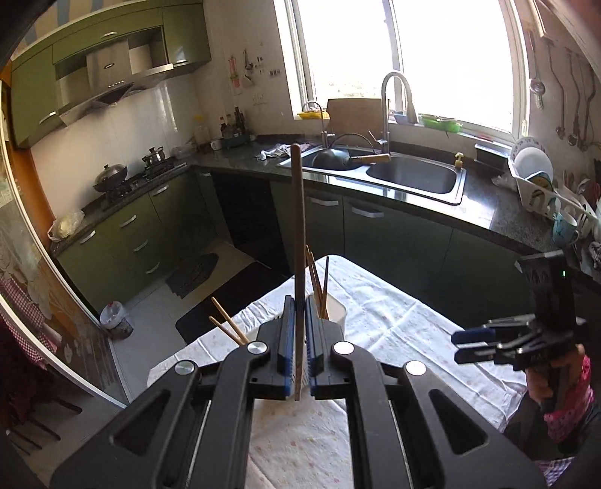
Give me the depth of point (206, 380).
6.9 cm
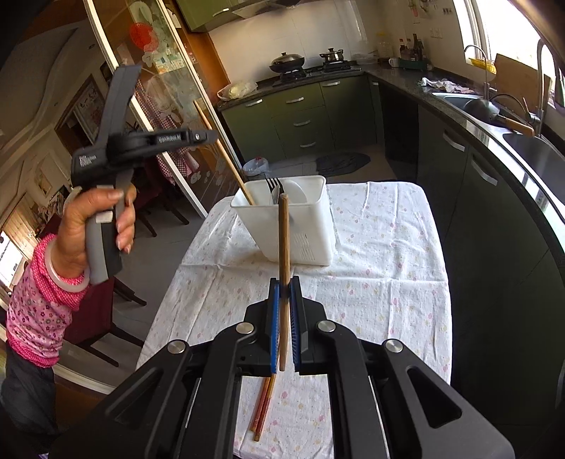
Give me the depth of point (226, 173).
173.5 cm
